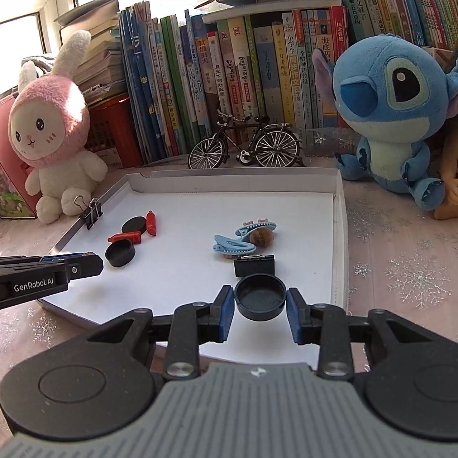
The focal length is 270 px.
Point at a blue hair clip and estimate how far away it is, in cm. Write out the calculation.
Pixel: (227, 246)
Edges: (216, 243), (251, 252)
Apparent span = √((251 − 216)² + (252 − 243)²) = 36 px
True span ≈ 3.3 cm
Distance = focal length × true span ÷ apparent span = 270 × 3.3 ÷ 36 = 24.8 cm
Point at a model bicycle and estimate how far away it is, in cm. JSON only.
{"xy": [273, 146], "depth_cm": 37.0}
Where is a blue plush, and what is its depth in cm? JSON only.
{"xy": [391, 91], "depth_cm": 20.6}
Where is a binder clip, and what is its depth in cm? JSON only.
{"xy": [92, 212], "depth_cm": 29.7}
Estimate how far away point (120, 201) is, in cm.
34.9
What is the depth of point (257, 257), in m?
0.22
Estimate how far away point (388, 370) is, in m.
0.05
